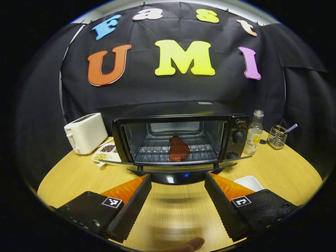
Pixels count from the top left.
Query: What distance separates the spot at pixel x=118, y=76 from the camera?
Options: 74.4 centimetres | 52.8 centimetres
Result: 52.8 centimetres
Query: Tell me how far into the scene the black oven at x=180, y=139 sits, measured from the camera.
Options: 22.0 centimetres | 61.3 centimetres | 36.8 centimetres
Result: 36.8 centimetres
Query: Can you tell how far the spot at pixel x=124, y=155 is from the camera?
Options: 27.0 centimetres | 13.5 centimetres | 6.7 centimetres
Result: 27.0 centimetres
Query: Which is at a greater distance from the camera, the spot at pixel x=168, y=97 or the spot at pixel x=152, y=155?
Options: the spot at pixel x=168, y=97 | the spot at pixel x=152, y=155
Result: the spot at pixel x=168, y=97
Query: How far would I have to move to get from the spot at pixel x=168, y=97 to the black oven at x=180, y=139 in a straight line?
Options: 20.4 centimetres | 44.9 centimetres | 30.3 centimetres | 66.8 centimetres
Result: 30.3 centimetres
